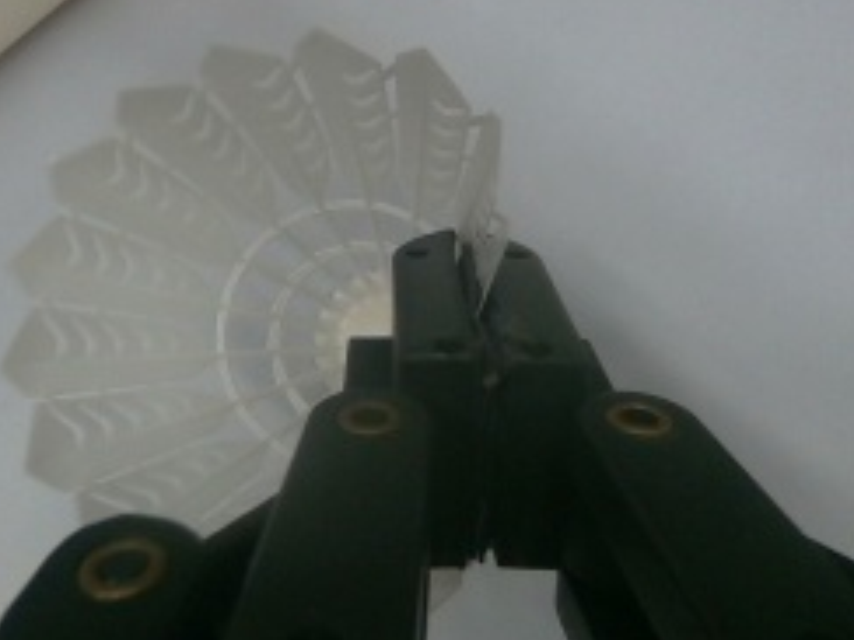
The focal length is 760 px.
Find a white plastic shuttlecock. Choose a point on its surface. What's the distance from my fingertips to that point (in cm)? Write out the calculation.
Where the fingertips would meet: at (443, 302), depth ≈ 11.2 cm
White plastic shuttlecock: at (222, 313), depth ≈ 16.4 cm
Ahead = object depth - fingertip depth = 16.4 - 11.2 = 5.2 cm
Right of the fingertips ≈ -4.4 cm
Down from the fingertips ≈ 0.5 cm
Distance = sqrt(ahead^2 + right^2 + down^2) = sqrt(5.2^2 + (-4.4)^2 + 0.5^2) = 6.8 cm
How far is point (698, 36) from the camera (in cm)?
19.8
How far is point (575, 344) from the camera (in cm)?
8.3
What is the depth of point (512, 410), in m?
0.08
